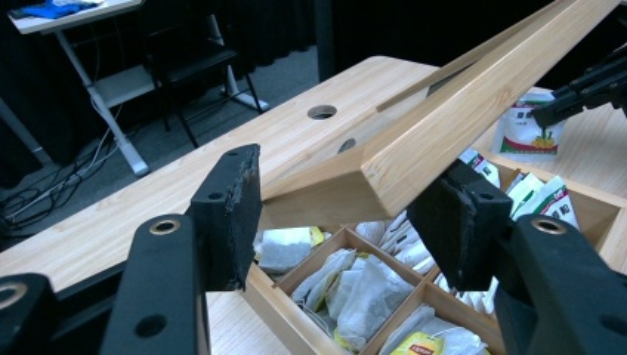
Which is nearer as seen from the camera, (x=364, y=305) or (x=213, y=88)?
(x=364, y=305)

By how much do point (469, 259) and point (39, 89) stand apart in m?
2.193

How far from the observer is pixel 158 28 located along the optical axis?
1336mm

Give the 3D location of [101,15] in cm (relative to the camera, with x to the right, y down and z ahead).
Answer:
(-90.5, -69.2, 135.5)

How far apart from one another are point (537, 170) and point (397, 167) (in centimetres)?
25.5

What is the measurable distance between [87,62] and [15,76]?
0.352m

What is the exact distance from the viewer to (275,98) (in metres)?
2.184

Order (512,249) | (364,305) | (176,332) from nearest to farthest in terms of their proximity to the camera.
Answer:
(176,332) < (512,249) < (364,305)

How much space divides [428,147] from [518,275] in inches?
1.35

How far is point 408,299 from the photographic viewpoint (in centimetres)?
19.8

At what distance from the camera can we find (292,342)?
0.735 ft

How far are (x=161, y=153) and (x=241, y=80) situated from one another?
2.994 feet

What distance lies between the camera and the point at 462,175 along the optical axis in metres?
0.087

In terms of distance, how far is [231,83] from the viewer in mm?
2124

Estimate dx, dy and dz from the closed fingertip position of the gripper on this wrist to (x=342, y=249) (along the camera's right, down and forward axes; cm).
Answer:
(1.6, 5.7, 13.0)

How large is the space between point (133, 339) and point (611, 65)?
45.8 centimetres

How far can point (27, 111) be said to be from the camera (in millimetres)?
1636

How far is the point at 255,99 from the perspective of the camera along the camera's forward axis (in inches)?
75.37

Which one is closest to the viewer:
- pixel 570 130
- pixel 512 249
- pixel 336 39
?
pixel 512 249

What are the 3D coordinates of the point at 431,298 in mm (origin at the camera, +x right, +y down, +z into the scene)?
(75, 77, 204)

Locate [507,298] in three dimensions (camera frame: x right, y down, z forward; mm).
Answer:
(44, 27, 71)

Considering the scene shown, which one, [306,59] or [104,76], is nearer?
[104,76]

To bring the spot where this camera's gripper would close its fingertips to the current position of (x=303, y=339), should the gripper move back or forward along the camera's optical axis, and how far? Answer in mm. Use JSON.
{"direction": "forward", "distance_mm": 76}

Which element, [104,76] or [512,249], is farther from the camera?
[104,76]

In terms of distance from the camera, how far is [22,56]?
1571 mm

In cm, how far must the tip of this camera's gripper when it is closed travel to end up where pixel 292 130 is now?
40.8

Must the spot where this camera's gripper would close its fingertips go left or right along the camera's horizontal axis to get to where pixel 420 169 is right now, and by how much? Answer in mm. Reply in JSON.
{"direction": "right", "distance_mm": 21}
